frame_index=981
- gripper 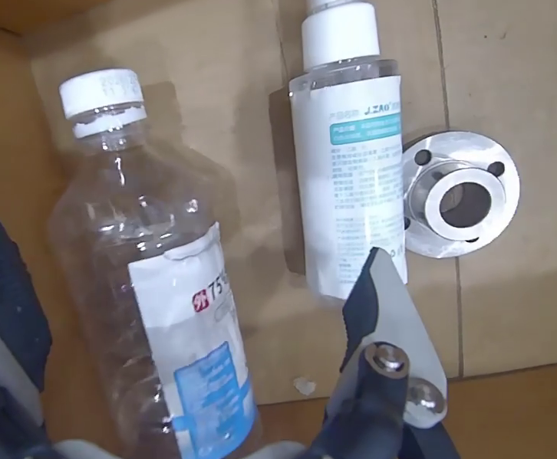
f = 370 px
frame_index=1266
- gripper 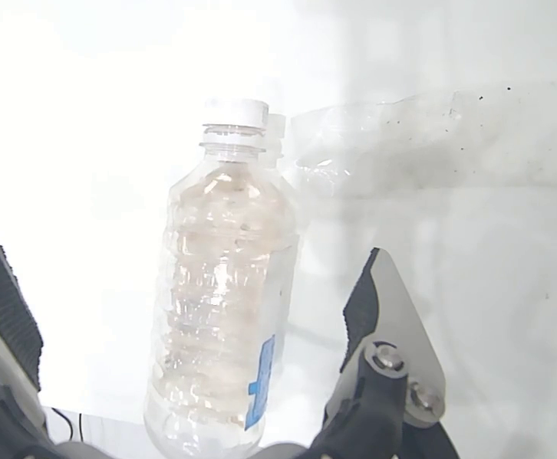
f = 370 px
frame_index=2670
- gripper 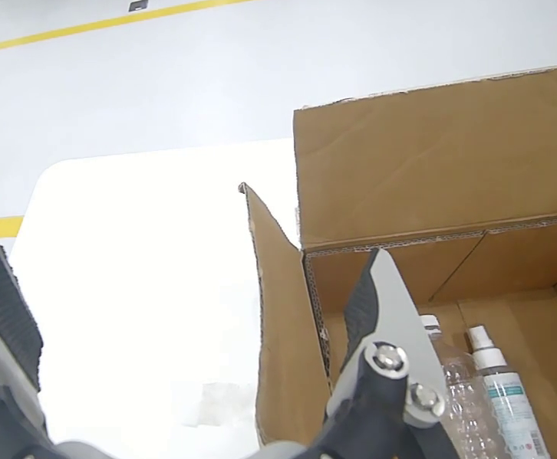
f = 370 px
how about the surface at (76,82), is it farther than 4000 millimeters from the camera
No
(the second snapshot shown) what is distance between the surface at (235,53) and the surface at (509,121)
The direct distance between the surface at (235,53) and the surface at (509,121) works out to 135 millimeters.
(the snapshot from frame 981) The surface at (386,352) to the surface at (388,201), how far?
The straight-line distance between the surface at (386,352) and the surface at (388,201) is 114 millimeters.
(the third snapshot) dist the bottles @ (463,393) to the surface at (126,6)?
Between the bottles @ (463,393) and the surface at (126,6), the distance is 2540 millimeters.
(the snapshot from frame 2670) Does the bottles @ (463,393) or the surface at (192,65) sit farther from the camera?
For the bottles @ (463,393) versus the surface at (192,65), the deeper object is the surface at (192,65).
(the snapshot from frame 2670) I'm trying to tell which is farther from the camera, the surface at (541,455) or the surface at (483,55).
Ranking the surface at (541,455) and the surface at (483,55) by depth, the farther comes out as the surface at (483,55).
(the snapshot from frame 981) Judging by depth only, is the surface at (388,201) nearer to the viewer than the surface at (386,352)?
No
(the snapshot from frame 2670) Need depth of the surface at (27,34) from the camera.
The estimated depth of the surface at (27,34) from the camera is 1988 millimeters.
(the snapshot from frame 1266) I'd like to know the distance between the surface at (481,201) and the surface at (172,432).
The vector from the surface at (481,201) to the surface at (172,432) has a length of 208 millimeters.
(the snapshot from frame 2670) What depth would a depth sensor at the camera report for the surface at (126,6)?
Seen from the camera, the surface at (126,6) lies at a depth of 2094 millimeters.
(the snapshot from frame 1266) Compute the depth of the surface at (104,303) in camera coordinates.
The camera sees the surface at (104,303) at a depth of 226 millimeters.
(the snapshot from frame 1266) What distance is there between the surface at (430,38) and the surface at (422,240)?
The direct distance between the surface at (430,38) and the surface at (422,240) works out to 97 millimeters.
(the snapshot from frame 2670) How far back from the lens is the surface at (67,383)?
The surface at (67,383) sits 403 millimeters from the camera.
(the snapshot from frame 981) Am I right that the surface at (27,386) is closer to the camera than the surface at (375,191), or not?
Yes
